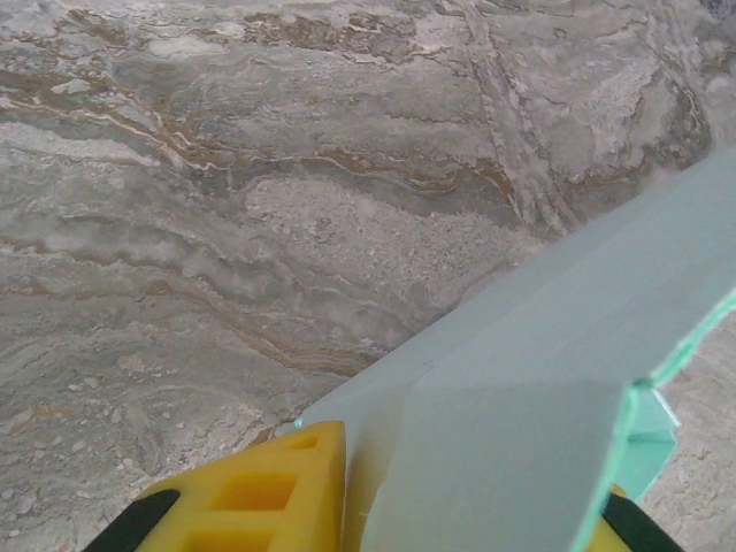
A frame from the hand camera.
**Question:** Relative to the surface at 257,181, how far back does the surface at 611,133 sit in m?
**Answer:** 0.109 m.

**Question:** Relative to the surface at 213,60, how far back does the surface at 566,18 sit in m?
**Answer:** 0.129 m.

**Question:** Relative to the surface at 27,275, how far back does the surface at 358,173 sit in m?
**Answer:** 0.071 m.

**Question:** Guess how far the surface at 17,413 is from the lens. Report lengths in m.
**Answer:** 0.169 m.

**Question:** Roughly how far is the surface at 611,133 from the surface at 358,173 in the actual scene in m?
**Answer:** 0.216 m.

